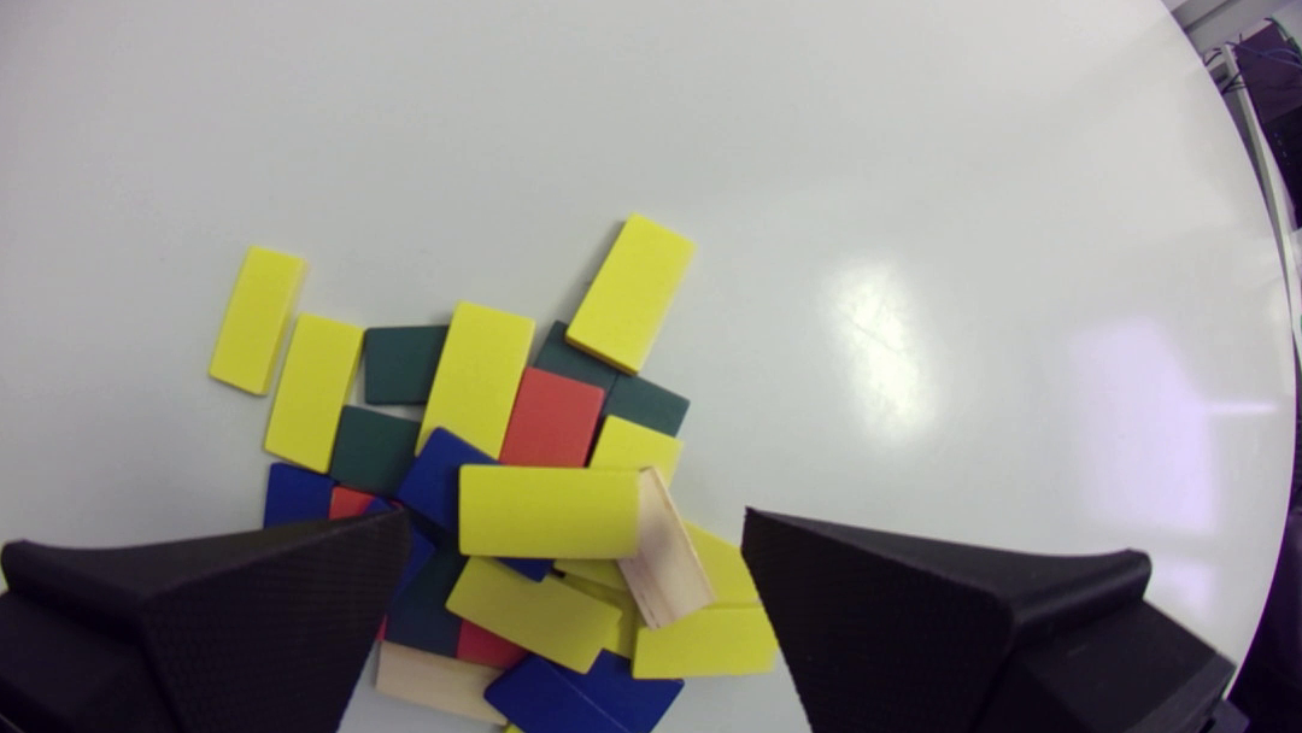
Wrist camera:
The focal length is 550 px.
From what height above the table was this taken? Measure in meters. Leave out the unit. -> 0.148
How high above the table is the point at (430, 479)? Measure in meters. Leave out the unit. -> 0.016
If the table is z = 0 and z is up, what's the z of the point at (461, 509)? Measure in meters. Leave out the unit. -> 0.022
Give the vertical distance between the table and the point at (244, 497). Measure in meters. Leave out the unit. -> 0.000
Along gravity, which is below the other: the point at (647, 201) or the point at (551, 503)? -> point at (647, 201)
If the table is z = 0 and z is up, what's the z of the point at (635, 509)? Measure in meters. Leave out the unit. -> 0.022
